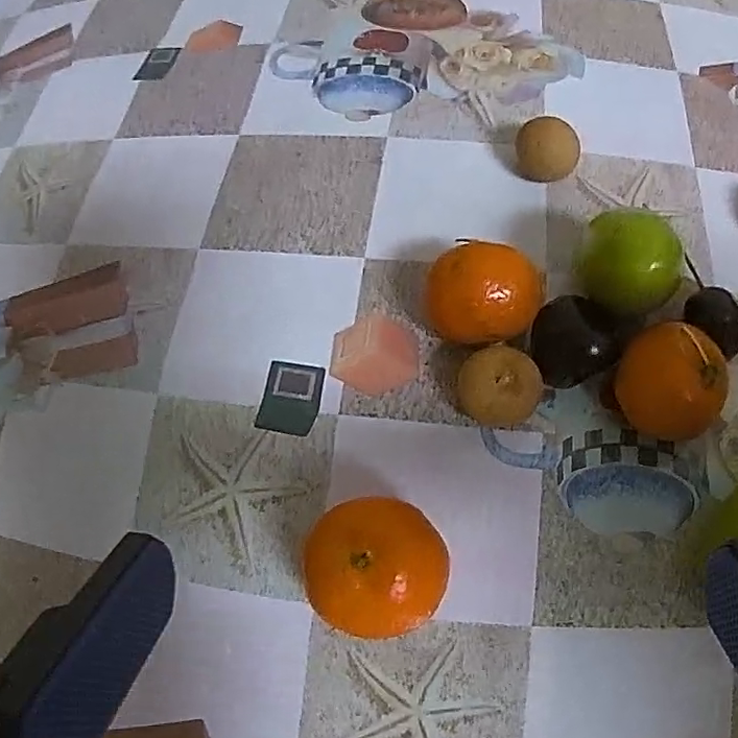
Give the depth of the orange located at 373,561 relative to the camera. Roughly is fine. ~16cm
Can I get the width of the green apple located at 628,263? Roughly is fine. ~3cm
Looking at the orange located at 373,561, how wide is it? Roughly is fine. ~4cm
